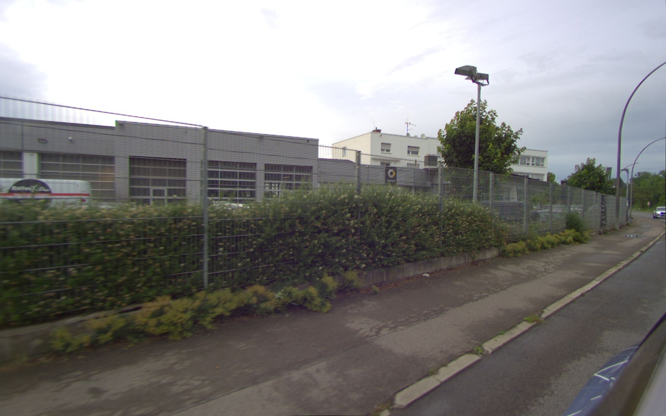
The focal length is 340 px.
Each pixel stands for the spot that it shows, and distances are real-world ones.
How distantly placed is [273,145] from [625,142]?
23.7 meters

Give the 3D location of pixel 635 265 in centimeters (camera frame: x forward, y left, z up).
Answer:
(881, -785, -151)

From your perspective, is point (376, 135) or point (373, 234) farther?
point (376, 135)

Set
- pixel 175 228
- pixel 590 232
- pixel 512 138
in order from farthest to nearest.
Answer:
pixel 590 232
pixel 512 138
pixel 175 228

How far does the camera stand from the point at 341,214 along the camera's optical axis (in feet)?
17.4

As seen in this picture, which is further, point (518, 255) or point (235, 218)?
point (518, 255)

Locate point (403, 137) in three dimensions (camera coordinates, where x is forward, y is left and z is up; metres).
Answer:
(48.89, -10.69, 9.16)

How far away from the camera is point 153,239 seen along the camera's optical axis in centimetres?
367

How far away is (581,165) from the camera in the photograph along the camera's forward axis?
1108 inches

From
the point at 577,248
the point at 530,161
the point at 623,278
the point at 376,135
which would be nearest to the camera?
the point at 623,278

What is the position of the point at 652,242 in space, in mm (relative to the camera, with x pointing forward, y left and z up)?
(13640, -12855, -1460)

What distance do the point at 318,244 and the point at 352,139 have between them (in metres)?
47.6

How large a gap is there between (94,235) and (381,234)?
13.1ft

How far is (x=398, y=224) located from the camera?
620 centimetres

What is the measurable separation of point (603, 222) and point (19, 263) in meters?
23.2

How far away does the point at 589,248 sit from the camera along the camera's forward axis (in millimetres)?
11158

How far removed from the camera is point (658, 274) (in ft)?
24.6

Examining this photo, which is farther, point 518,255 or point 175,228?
point 518,255

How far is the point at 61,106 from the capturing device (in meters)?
3.09

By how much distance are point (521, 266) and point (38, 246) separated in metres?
8.32

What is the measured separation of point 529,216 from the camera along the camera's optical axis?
35.2ft

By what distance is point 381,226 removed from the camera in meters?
5.76

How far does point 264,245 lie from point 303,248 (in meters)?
0.60
